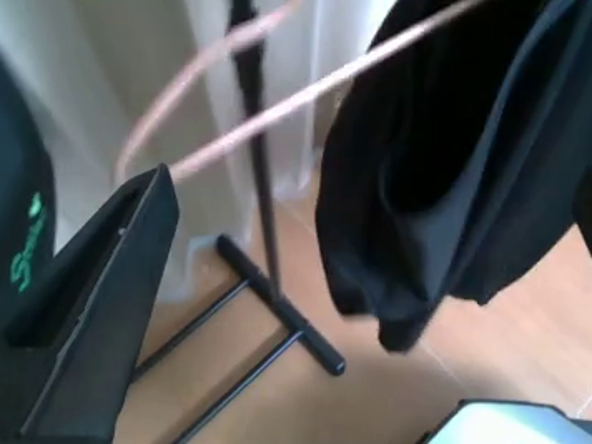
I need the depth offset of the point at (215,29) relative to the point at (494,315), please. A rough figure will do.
-53 centimeters.
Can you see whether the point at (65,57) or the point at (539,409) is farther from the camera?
The point at (539,409).
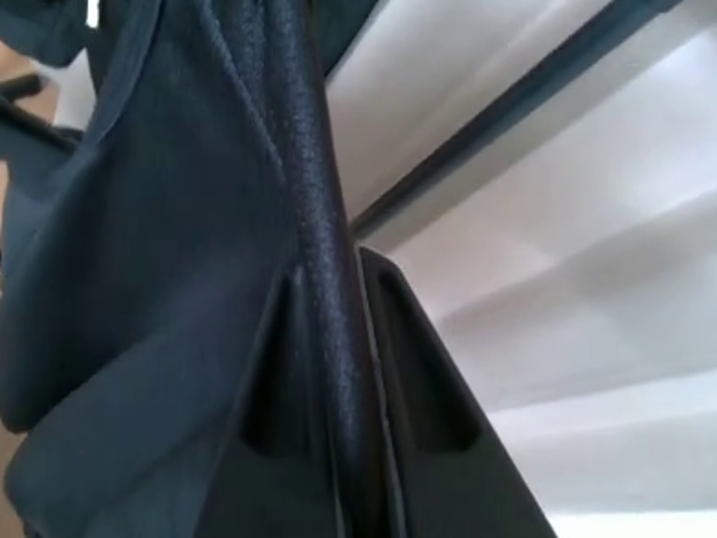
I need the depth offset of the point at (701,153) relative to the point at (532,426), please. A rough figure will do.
-25 centimeters.
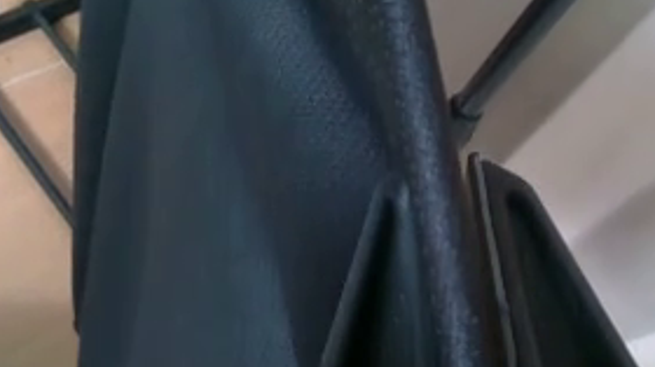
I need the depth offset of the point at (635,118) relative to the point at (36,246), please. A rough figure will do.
-61 centimeters.
